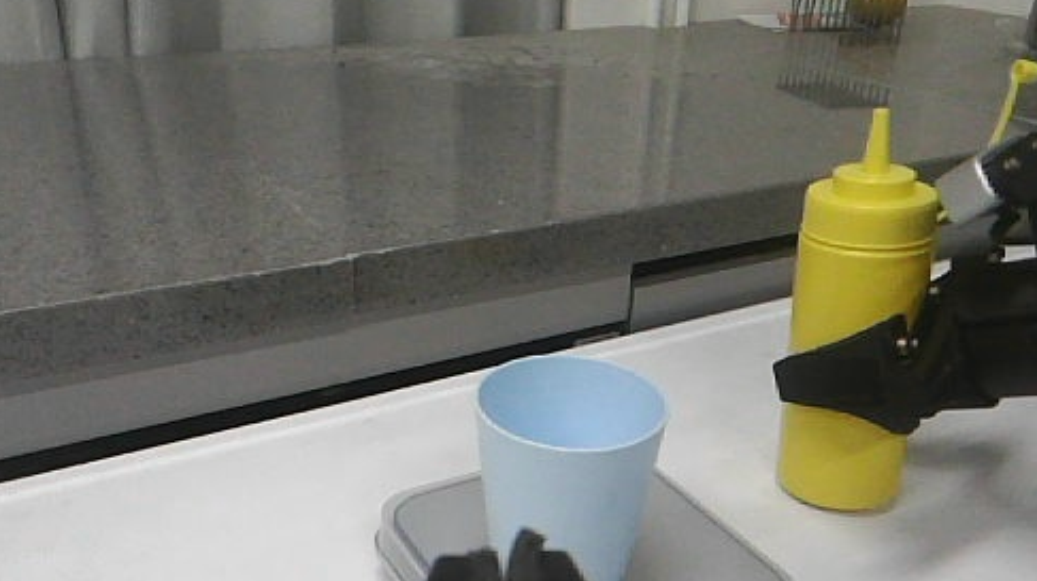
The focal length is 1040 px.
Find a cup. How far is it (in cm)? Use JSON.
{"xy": [571, 426], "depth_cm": 44.9}
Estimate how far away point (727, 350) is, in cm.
73.1
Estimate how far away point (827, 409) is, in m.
0.529
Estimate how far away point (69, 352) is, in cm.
53.8
